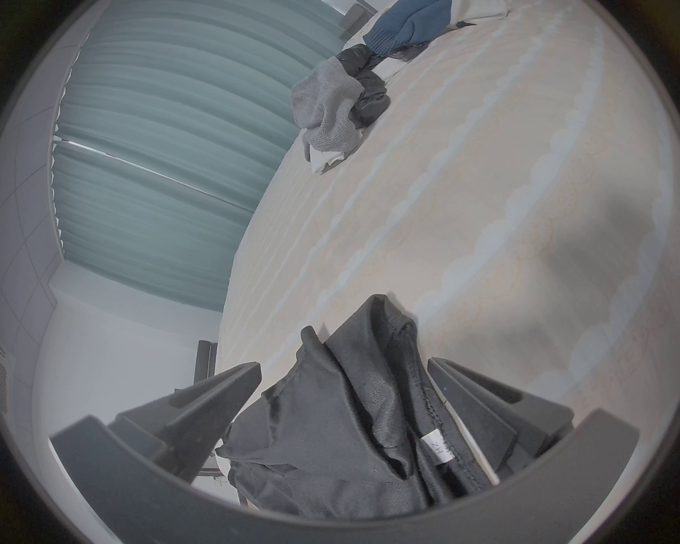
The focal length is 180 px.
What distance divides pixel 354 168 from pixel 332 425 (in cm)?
29.0

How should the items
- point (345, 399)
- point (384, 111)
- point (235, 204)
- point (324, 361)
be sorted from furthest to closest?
point (235, 204)
point (384, 111)
point (324, 361)
point (345, 399)

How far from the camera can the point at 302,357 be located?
182 mm

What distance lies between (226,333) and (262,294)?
552 mm

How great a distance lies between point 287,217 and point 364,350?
39.1 centimetres

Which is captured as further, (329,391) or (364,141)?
(364,141)

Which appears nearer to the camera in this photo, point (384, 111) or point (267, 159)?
point (384, 111)

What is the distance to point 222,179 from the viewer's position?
125.4 cm

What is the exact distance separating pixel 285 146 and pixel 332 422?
63.06 inches

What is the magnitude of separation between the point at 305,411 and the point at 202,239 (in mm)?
2006

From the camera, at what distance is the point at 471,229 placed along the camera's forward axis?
3.78 inches

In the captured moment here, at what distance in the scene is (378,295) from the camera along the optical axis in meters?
0.131

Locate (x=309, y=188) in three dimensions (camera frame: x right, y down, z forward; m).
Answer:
(-0.061, -0.172, 0.355)

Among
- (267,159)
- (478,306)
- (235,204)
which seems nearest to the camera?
(478,306)

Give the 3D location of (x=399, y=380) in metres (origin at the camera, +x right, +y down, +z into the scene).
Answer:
(0.037, 0.067, 0.100)

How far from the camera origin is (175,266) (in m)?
1.648

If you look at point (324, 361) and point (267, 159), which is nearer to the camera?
point (324, 361)

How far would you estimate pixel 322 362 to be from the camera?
0.152m

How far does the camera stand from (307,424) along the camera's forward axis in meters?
0.149

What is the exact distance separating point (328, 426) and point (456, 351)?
0.408 feet

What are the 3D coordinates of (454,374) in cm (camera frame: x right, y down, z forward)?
(4.9, 4.4, 6.5)

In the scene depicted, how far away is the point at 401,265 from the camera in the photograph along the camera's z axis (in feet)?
0.434

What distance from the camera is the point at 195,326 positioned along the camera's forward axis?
1.945 metres
